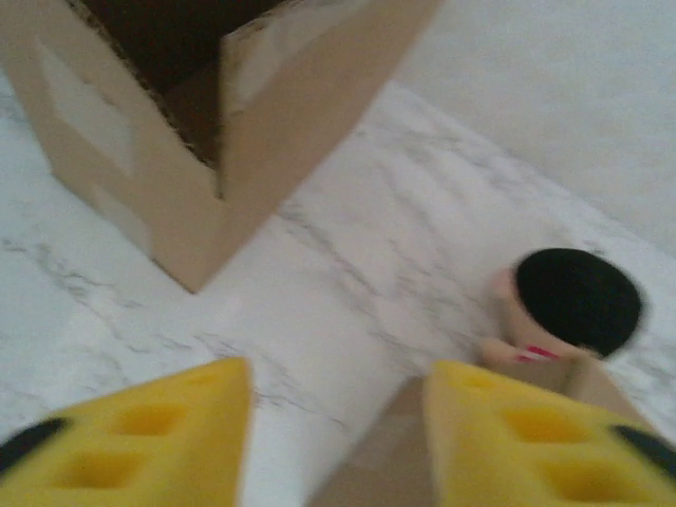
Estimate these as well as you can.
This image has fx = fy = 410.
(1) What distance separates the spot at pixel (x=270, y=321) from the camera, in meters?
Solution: Estimated at 0.32 meters.
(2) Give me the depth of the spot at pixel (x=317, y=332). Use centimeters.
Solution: Roughly 33 centimeters from the viewpoint.
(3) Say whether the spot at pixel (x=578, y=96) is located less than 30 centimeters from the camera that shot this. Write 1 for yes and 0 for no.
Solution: 0
